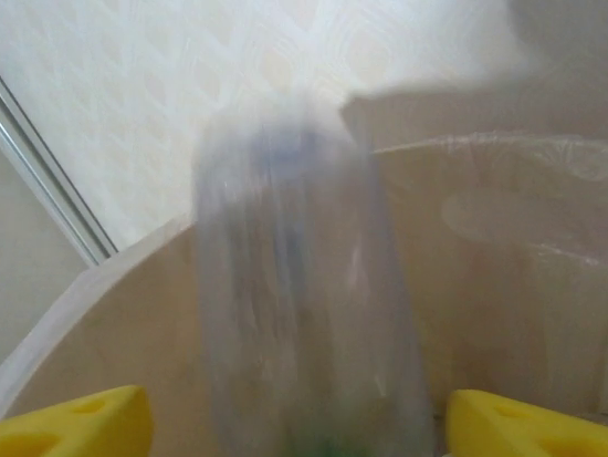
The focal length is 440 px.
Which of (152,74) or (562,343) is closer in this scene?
(562,343)

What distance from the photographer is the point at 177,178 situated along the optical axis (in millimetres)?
415

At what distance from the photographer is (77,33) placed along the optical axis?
0.358m

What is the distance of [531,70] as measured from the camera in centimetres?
19.2

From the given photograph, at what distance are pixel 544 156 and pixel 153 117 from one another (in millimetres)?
306

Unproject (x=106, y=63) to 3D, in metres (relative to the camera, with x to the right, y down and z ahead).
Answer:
(-0.164, -0.137, 0.362)

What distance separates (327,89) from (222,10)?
0.079 metres

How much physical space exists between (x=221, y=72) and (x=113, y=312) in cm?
18.0

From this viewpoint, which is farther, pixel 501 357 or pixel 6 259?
pixel 6 259

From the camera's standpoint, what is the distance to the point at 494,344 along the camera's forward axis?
0.256 meters

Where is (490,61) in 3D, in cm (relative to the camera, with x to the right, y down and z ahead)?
(8.4, -7.5, 19.9)

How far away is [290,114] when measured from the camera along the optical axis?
0.279 meters

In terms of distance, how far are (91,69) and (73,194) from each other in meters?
0.269

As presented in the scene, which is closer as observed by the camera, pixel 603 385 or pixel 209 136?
pixel 603 385

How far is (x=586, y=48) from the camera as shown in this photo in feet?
0.579

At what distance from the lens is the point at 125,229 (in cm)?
58.0

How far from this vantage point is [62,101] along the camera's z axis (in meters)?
0.453
